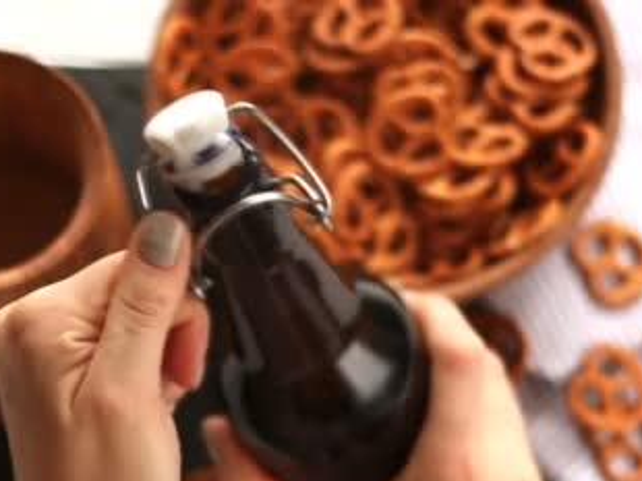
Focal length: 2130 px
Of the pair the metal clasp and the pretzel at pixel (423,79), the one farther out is the pretzel.
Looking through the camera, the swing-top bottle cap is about 635 mm away.
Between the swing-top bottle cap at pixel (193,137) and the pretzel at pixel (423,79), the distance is 277 mm.
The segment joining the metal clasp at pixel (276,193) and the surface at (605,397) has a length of 279 mm.
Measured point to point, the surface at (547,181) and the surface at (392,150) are 67 mm apart.
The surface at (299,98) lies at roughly 898 mm from the camera.
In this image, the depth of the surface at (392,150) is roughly 894 mm.
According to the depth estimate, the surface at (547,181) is 878 mm from the camera.
